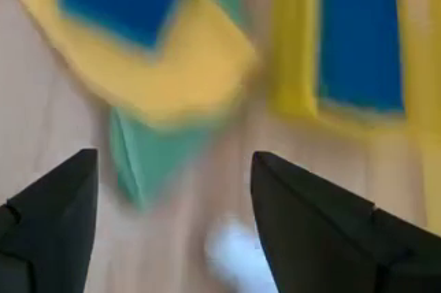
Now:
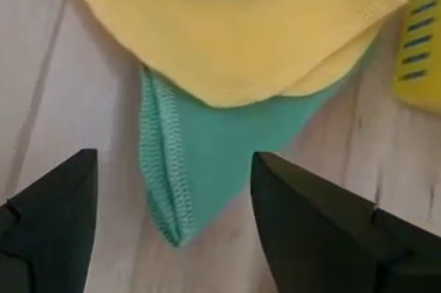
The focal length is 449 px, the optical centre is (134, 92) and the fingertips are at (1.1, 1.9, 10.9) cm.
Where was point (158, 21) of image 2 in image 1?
[115, 76]
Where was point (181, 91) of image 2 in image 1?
[133, 118]
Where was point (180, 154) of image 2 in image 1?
[136, 154]
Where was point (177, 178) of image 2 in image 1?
[136, 166]
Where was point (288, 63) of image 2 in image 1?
[197, 94]
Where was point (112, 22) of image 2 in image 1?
[89, 79]
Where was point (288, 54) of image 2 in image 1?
[196, 88]
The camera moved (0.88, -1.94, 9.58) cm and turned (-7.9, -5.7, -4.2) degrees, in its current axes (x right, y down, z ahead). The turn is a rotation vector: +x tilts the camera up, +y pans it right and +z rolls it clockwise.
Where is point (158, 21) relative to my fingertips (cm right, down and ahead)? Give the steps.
In image 1: (115, 76)
Lens distortion: small
Corrected for the turn = (115, 76) rotated by (7.9, 5.7, 4.2) degrees = (163, 14)
Shift in y = 14 - 21 = -7 px, too small to triangulate
Depth: about 14.8 cm
Right of the camera = (x - centre x) * depth / focal length = (158 - 134) * 14.8 / 449 = 0.8 cm
Down from the camera = (y - centre y) * depth / focal length = (21 - 92) * 14.8 / 449 = -2.3 cm
From the fingertips = (right, down, depth) - fingertips = (0.8, -2.3, 14.8) - (1.1, 1.9, 10.9) = (-0.3, -4.2, 3.9) cm
Between the fingers? no
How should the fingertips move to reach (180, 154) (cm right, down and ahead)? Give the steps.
In image 1: (136, 154)
Lens distortion: small
Corrected for the turn = (136, 154) rotated by (7.9, 5.7, 4.2) degrees = (178, 93)
Shift in y = 93 - 154 = -61 px
Pixels from centre = 93 - 92 = 1 px
Depth = (focal length * move down - pixels from centre * move ahead) / shift = (449 * (-1.94) - 1 * 9.58) / (-61) = (-871.06 - 9.58) / (-61) = -880.64 / (-61) = 14.4 cm
Right of the camera = (x - centre x) * depth / focal length = (180 - 134) * 14.4 / 449 = 1.5 cm
Down from the camera = (y - centre y) * depth / focal length = (154 - 92) * 14.4 / 449 = 2.0 cm
From the fingertips = (right, down, depth) - fingertips = (1.5, 2.0, 14.4) - (1.1, 1.9, 10.9) = (0.4, 0.1, 3.5) cm
Between the fingers? no
